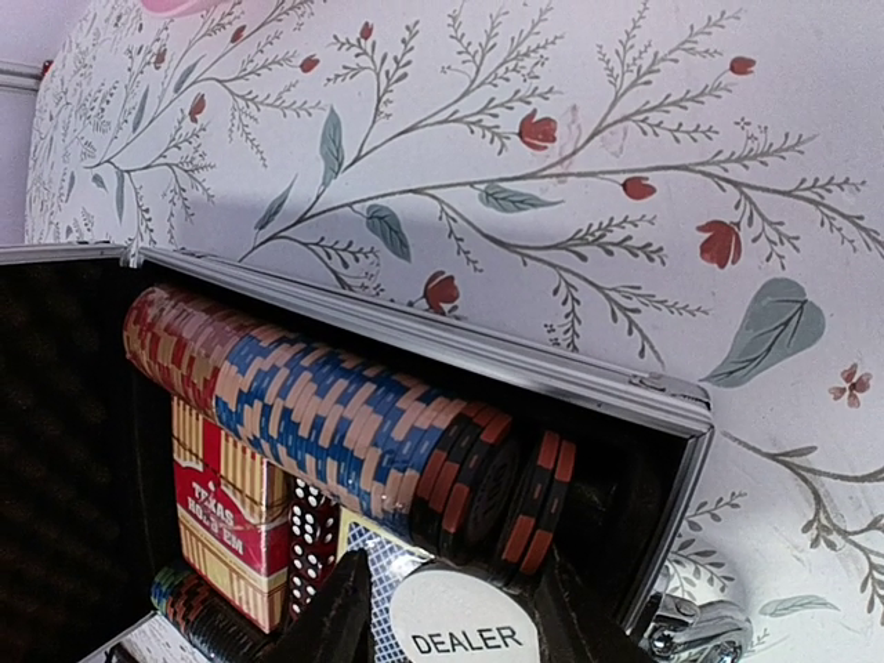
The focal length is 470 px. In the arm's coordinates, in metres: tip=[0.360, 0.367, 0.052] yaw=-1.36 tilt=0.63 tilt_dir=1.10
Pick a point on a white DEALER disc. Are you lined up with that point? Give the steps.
White DEALER disc: at (449, 615)
Going straight down, the gripper lands at: (453, 566)
Error right in the picture: about -0.007 m
Error up in the picture: about -0.023 m
Picture right, in the arm's axes = (cos(yaw), sin(yaw)) = (cos(-1.36), sin(-1.36)) = (0.209, -0.978)
Picture up, in the arm's axes = (-sin(yaw), cos(yaw)) = (0.978, 0.209)
Move = error right * picture right + error up * picture up = -0.007 * (0.209, -0.978) + (-0.023) * (0.978, 0.209) = (-0.024, 0.002) m
New position = tip + move = (0.360, 0.367) + (-0.024, 0.002) = (0.336, 0.369) m
Length of the move = sqrt((-0.024)^2 + 0.002^2) = 0.024 m
Lined up (within 0.02 m)? 0.024 >= 0.02, so no
